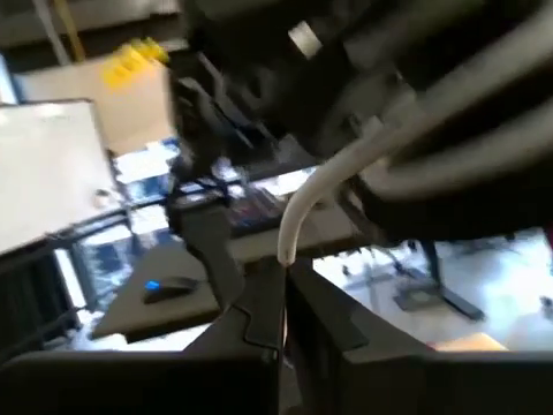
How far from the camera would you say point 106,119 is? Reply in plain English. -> Somewhere near 286 cm.
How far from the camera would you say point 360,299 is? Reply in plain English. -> Somewhere near 251 cm.
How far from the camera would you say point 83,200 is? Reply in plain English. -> Somewhere near 258 cm.
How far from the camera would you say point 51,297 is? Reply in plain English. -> Somewhere near 252 cm.
